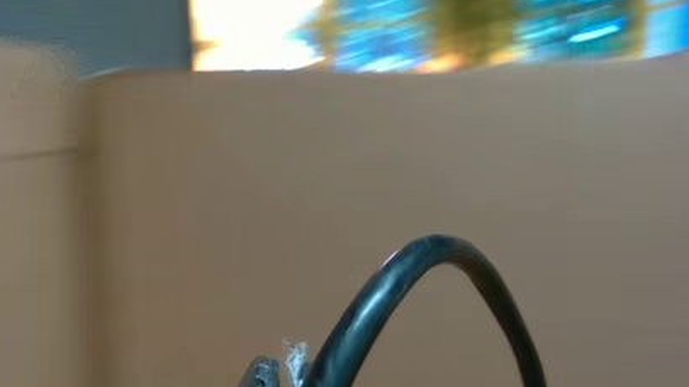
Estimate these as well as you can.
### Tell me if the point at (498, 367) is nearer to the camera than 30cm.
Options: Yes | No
No

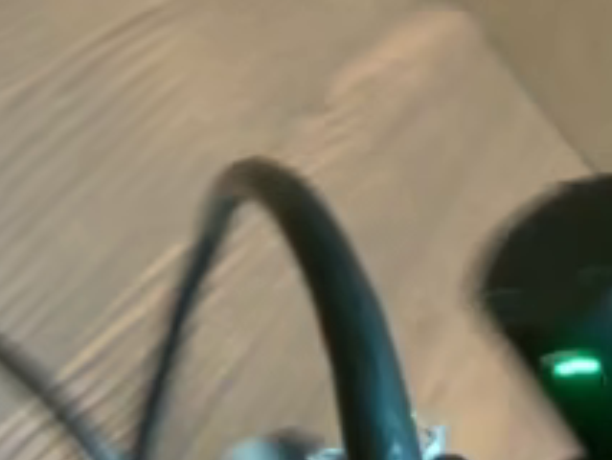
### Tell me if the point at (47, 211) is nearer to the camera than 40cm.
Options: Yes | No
No

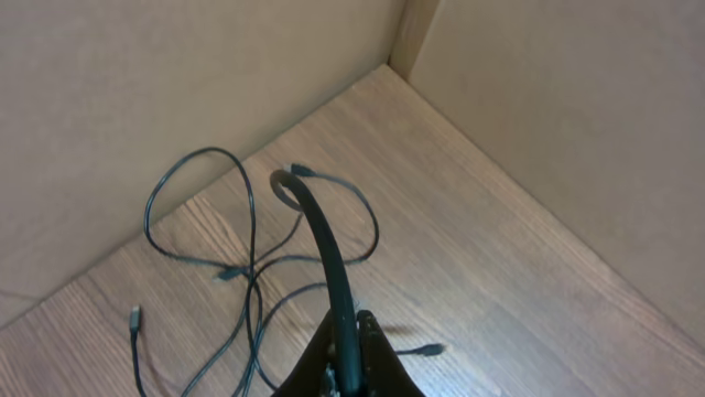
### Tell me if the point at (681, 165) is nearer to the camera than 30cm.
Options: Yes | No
No

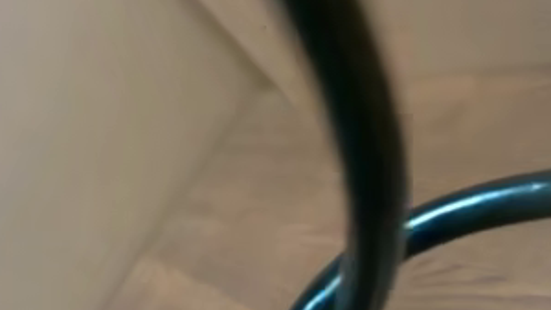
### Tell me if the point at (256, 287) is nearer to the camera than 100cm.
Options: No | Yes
Yes

